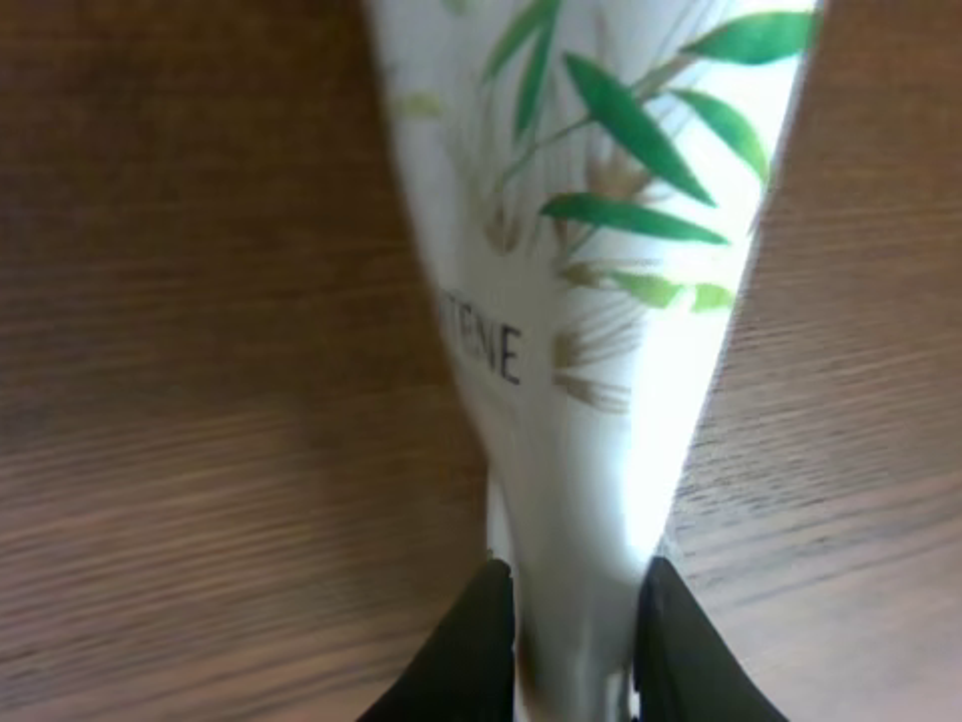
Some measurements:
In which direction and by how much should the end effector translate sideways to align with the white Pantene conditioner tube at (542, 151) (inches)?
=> left: 0.1 in
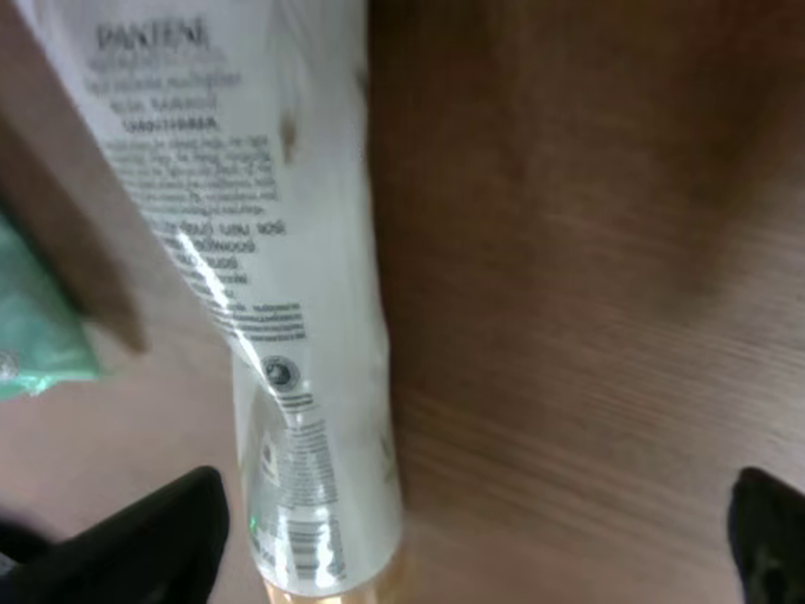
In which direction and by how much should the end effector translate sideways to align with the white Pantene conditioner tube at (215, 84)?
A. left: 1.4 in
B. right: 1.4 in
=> A.
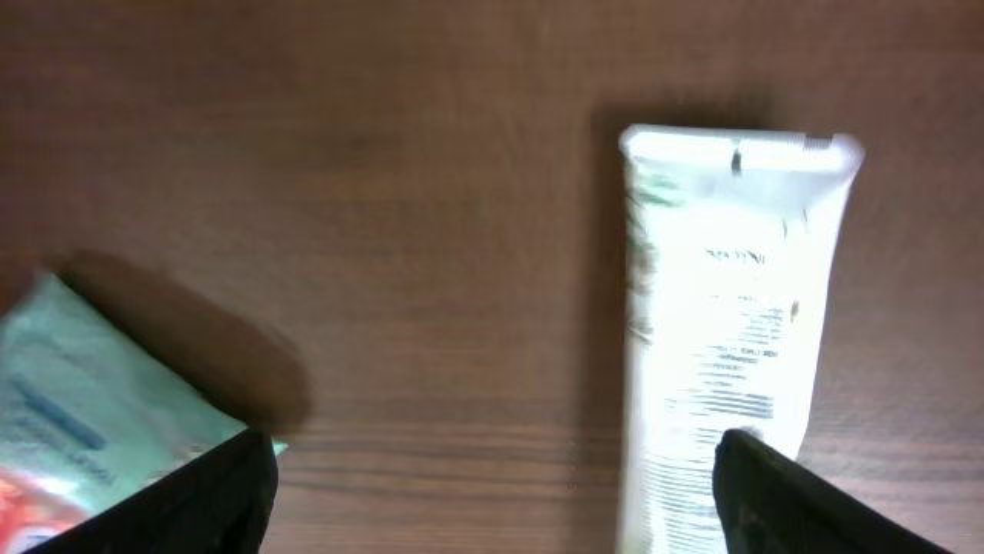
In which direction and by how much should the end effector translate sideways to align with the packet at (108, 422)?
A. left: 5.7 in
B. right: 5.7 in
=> A.
